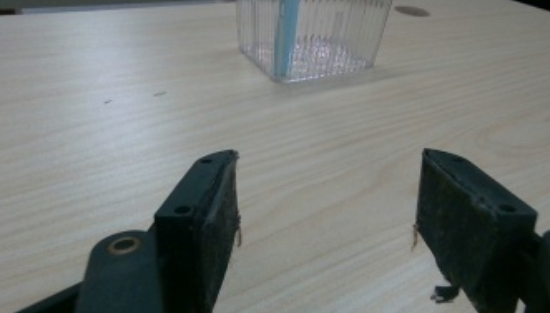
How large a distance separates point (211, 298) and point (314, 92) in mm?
217

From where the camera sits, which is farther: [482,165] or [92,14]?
[92,14]

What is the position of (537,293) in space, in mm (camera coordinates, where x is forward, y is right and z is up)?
(61, 47, -24)

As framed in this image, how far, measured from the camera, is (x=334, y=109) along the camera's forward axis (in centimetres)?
25.6

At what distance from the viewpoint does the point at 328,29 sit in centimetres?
26.2

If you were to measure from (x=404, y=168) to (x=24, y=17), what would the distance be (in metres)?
0.373

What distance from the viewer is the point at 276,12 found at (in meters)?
0.246

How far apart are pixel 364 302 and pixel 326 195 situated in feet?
0.195

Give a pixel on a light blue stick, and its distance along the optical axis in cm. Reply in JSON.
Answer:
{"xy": [286, 7], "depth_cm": 23.9}

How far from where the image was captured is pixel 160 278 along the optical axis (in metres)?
0.061

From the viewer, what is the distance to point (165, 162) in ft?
0.648

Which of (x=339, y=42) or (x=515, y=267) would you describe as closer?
(x=515, y=267)

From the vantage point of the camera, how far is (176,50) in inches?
12.49

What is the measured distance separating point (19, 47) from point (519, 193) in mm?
373

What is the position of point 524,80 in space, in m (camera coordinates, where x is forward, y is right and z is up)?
(0.325, 0.238, 0.072)

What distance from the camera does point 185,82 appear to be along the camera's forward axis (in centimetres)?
27.1

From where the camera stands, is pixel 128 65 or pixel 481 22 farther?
pixel 481 22

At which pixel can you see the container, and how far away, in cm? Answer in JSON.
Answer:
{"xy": [314, 7], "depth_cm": 24.5}

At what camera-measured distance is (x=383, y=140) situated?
228mm
